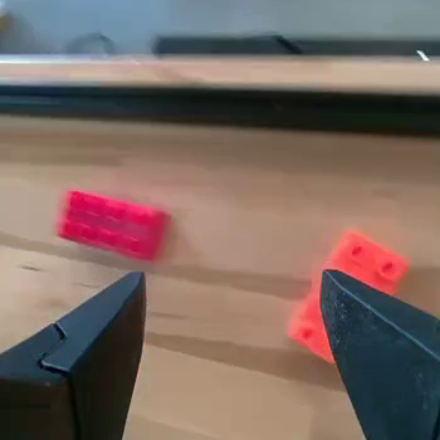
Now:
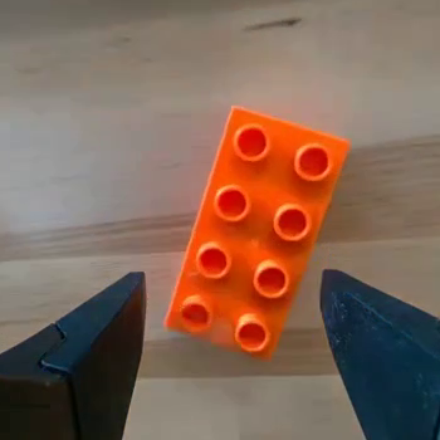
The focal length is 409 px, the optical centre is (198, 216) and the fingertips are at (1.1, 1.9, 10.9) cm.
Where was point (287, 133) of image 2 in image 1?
[376, 250]
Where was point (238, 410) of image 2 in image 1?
[314, 409]
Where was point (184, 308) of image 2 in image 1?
[303, 326]
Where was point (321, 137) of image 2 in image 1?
[393, 257]
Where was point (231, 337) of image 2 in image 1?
[324, 351]
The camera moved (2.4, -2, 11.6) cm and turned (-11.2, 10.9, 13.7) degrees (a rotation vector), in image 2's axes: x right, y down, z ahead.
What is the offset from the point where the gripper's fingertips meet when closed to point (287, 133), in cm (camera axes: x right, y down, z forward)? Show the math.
In image 1: (376, 250)
Lens distortion: small
With the camera's turn undone = (376, 250) rotated by (11.2, -10.9, -13.7) degrees = (285, 139)
Parallax in y = 139 - 133 = 6 px, too small to triangulate
Depth by eye ≈ 10.6 cm
Right of the camera = (x - centre x) × depth / focal length = (287 - 198) × 10.6 / 409 = 2.3 cm
Down from the camera = (y - centre y) × depth / focal length = (133 - 216) × 10.6 / 409 = -2.2 cm
From the fingertips = (right, down, depth) - fingertips = (2.3, -2.2, 10.6) - (1.1, 1.9, 10.9) = (1.2, -4.1, -0.3) cm
Is that point where the fingertips would close? no
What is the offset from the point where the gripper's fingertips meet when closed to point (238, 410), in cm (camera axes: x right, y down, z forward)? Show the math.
In image 1: (314, 409)
Lens distortion: small
With the camera's turn undone = (314, 409) rotated by (11.2, -10.9, -13.7) degrees = (258, 293)
Parallax in y = 293 - 410 = -117 px
Pixels from centre = 293 - 216 = 77 px
Depth = (focal length × move down - pixels from centre × move ahead) / parallax = (409 × (-2) - 77 × 11.6) / (-117) = (-818 - 893.2) / (-117) = -1711.2 / (-117) = 14.6 cm
Right of the camera = (x - centre x) × depth / focal length = (238 - 198) × 14.6 / 409 = 1.4 cm
Down from the camera = (y - centre y) × depth / focal length = (410 - 216) × 14.6 / 409 = 6.9 cm
From the fingertips = (right, down, depth) - fingertips = (1.4, 6.9, 14.6) - (1.1, 1.9, 10.9) = (0.3, 5.0, 3.7) cm
Is that point where the fingertips would close? no
